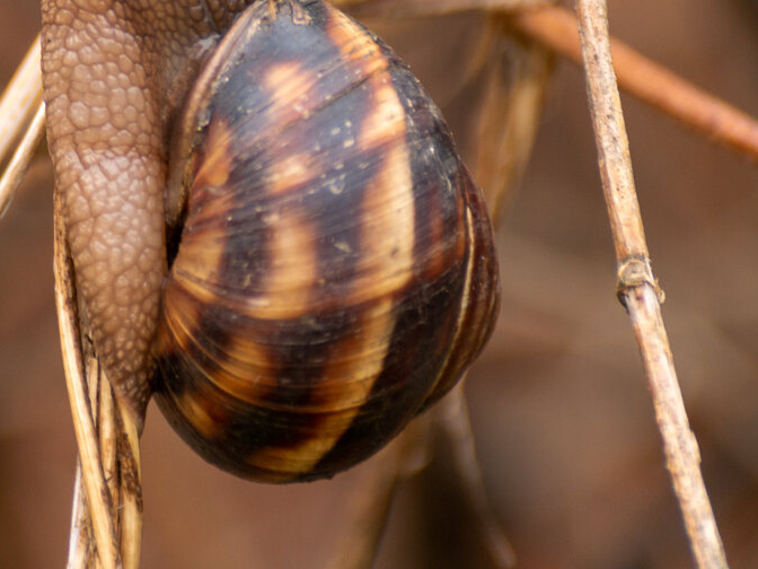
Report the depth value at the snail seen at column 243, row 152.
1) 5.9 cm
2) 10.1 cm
2
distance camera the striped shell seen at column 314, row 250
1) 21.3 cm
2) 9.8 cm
2
